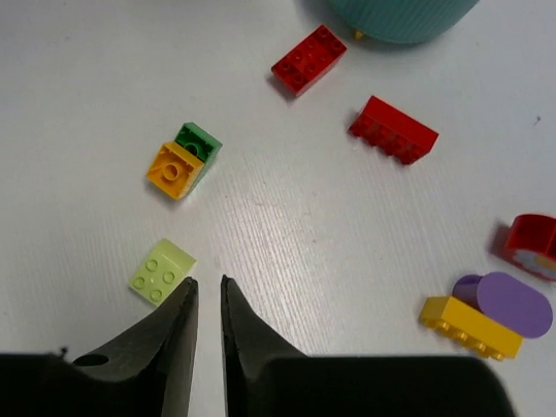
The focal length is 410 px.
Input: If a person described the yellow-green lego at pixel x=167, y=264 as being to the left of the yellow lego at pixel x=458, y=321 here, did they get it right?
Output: yes
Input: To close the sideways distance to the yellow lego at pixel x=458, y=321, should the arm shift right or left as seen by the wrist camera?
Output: right
